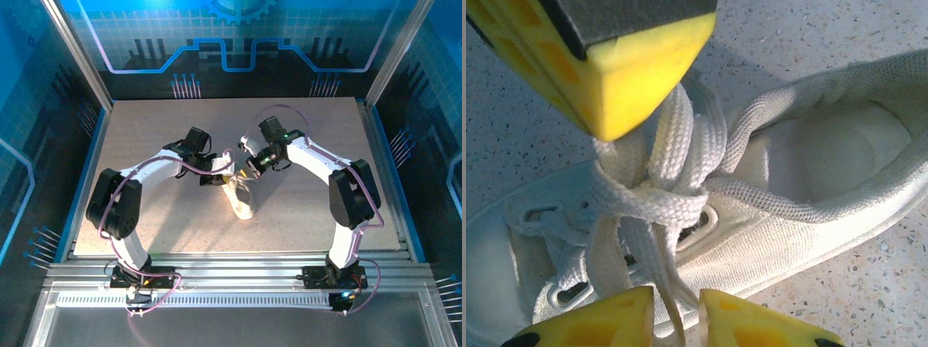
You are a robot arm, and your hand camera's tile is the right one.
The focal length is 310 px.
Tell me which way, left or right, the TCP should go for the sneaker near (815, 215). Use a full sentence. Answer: In this image, the sneaker near (815, 215) sits on the gripper's right.
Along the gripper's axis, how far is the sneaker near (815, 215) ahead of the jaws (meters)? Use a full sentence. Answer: The axial distance from the jaws to the sneaker near (815, 215) is 0.017 meters.
